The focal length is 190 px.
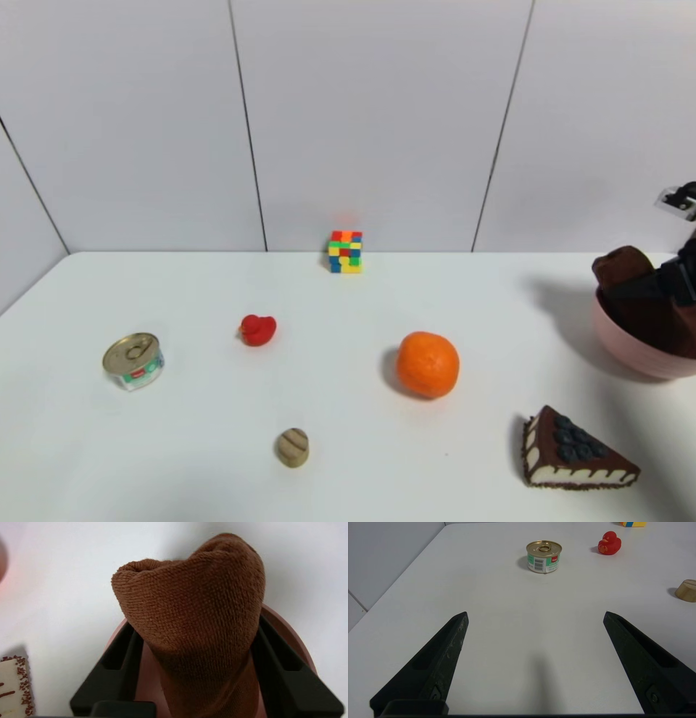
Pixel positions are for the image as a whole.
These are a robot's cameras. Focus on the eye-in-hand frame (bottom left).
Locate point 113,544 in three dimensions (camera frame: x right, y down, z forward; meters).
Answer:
(-0.073, -0.092, 0.229)

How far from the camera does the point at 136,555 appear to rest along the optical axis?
8.81 inches

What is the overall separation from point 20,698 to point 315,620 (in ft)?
1.098

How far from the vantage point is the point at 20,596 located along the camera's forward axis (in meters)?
0.242

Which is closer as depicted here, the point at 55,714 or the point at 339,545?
the point at 339,545

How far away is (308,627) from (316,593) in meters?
0.037

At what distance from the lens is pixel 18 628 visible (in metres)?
0.238

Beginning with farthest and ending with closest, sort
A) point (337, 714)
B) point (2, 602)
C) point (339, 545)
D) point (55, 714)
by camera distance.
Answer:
point (2, 602), point (55, 714), point (339, 545), point (337, 714)

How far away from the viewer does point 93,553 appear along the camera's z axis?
232mm

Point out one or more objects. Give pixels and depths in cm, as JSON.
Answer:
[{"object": "dark brown fuzzy rolled towel", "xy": [193, 602], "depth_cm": 7.2}]

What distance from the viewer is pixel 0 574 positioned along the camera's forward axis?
24.9 centimetres

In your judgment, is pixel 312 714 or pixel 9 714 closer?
pixel 312 714

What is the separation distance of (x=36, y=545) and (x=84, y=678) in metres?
0.182

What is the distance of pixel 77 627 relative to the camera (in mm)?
227

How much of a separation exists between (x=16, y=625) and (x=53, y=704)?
111 mm

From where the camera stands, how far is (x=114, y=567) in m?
0.226

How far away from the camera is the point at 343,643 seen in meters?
0.183

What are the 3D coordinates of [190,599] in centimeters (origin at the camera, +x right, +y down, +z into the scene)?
(0.7, -0.8, 7.2)
